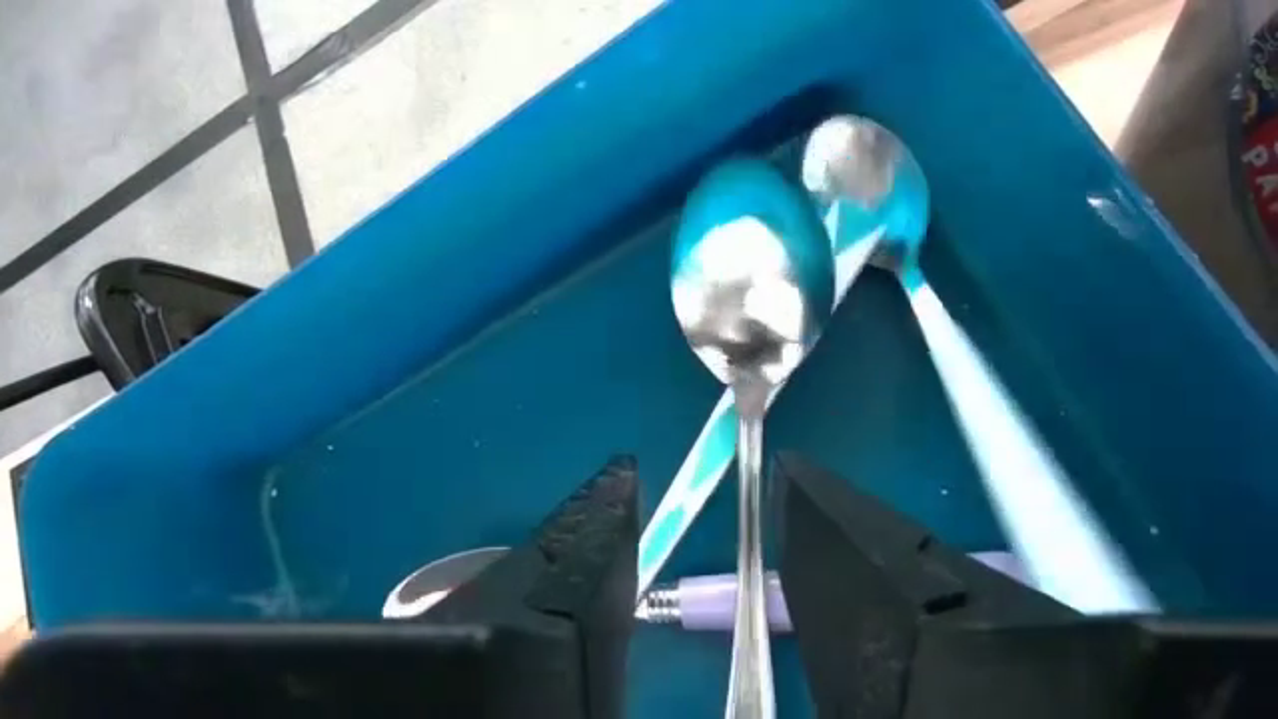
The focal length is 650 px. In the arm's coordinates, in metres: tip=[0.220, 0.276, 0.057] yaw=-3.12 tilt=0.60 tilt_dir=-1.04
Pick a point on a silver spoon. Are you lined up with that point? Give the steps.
Silver spoon: pixel (751, 270)
Spot straight below the gripper: (764, 477)
Gap right in the image: about 0.005 m (measured parallel to the ground, though from here the point appears left of the landing spot)
Gap up in the image: about 0.043 m
Image right, in the arm's axes = (cos(yaw), sin(yaw)) = (cos(-3.12), sin(-3.12)) = (-1.000, -0.022)
Image up, in the arm's axes = (-sin(yaw), cos(yaw)) = (0.022, -1.000)
Move = gap right * image right + gap up * image up = 0.005 * (-1.000, -0.022) + 0.043 * (0.022, -1.000) = (-0.004, -0.043) m
Goal = tip + move = (0.220, 0.276) + (-0.004, -0.043) = (0.216, 0.233) m
Length of the move = sqrt((-0.004)^2 + (-0.043)^2) = 0.043 m
Lined up (within 0.02 m)? 0.043 >= 0.02, so no
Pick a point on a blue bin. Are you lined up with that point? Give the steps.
Blue bin: pixel (362, 436)
Spot straight below the gripper: (764, 477)
Gap right in the image: about -0.133 m
Gap up in the image: about 0.013 m
Image right, in the arm's axes = (cos(yaw), sin(yaw)) = (cos(-3.12), sin(-3.12)) = (-1.000, -0.022)
Image up, in the arm's axes = (-sin(yaw), cos(yaw)) = (0.022, -1.000)
Move = gap right * image right + gap up * image up = -0.133 * (-1.000, -0.022) + 0.013 * (0.022, -1.000) = (0.133, -0.010) m
Goal = tip + move = (0.220, 0.276) + (0.133, -0.010) = (0.353, 0.266) m
Length of the move = sqrt(0.133^2 + (-0.010)^2) = 0.133 m
Lined up (within 0.02 m)? 0.133 >= 0.02, so no
